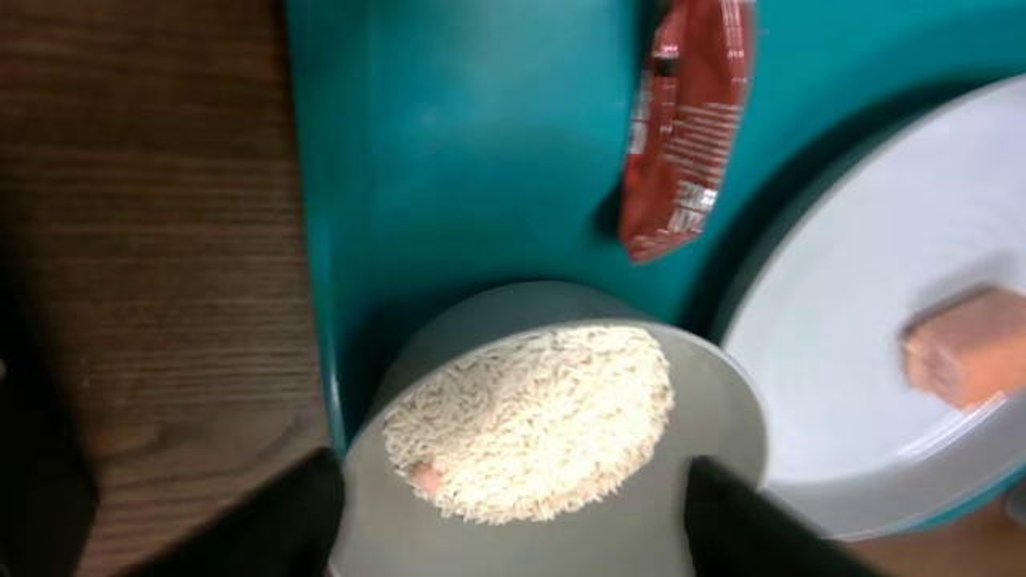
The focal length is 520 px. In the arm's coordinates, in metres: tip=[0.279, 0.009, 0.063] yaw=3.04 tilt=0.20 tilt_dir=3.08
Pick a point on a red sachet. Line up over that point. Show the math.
Red sachet: at (693, 90)
Spot straight below the gripper: (469, 313)
Offset right in the picture ~ 0.054 m
Offset up in the picture ~ 0.062 m
Picture right, in the arm's axes = (cos(yaw), sin(yaw)) = (cos(3.04), sin(3.04)) = (-0.995, 0.101)
Picture up, in the arm's axes = (-sin(yaw), cos(yaw)) = (-0.101, -0.995)
Move = offset right * picture right + offset up * picture up = 0.054 * (-0.995, 0.101) + 0.062 * (-0.101, -0.995) = (-0.060, -0.056) m
Target = tip + move = (0.279, 0.009) + (-0.060, -0.056) = (0.219, -0.047) m
Length of the move = sqrt((-0.060)**2 + (-0.056)**2) = 0.082 m
Lined up before the move (within 0.02 m)? 0.082 >= 0.02, so no
